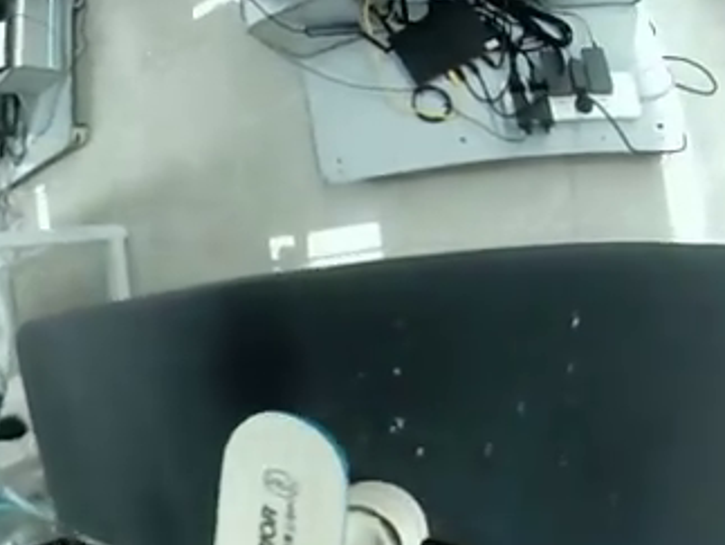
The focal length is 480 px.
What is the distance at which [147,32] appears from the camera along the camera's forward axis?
53.91 inches

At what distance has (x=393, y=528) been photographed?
28.1 cm

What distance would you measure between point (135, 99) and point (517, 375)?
60.41 inches

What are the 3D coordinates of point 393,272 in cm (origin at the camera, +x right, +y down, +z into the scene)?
(2.1, 0.0, 31.7)

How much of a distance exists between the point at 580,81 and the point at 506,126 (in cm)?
18.8

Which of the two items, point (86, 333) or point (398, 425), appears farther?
point (86, 333)

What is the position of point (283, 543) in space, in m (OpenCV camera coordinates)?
(-0.030, 0.116, 0.179)

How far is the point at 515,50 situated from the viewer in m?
0.83

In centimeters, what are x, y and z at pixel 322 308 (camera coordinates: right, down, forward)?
(-2.9, 2.6, 33.9)

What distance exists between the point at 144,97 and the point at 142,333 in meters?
1.25

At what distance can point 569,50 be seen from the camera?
79.1 centimetres

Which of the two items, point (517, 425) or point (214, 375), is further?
point (214, 375)

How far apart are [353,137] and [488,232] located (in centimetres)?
34.6

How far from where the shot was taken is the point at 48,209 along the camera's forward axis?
164.8cm

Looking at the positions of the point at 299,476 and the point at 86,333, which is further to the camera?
the point at 86,333

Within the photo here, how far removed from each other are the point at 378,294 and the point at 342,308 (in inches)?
1.14

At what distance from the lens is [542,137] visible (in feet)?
2.84

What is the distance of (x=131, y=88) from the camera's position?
1.41 metres

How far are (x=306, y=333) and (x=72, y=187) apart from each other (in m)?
1.65

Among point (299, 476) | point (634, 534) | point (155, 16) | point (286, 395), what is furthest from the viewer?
point (155, 16)

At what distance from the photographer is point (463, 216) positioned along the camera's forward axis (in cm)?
100.2

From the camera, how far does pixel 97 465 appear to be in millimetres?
473

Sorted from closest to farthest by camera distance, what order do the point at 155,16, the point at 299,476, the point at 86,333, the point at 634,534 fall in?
the point at 299,476 → the point at 634,534 → the point at 86,333 → the point at 155,16
